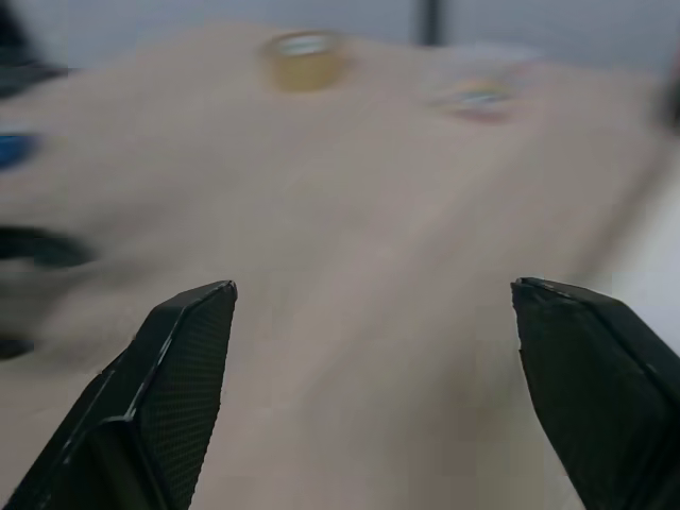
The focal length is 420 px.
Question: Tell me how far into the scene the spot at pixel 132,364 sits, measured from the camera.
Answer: 63 millimetres

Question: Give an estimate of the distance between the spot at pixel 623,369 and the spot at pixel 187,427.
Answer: 69 millimetres

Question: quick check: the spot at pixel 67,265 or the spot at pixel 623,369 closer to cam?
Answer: The spot at pixel 623,369

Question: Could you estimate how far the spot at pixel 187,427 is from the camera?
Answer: 70 millimetres

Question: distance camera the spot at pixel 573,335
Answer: 73 millimetres

